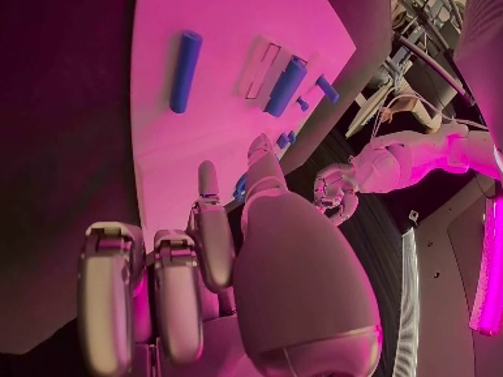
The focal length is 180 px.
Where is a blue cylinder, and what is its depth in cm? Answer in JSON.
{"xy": [190, 42], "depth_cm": 8.8}
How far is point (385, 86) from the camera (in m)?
1.148
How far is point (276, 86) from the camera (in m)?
0.180
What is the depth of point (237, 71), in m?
0.152
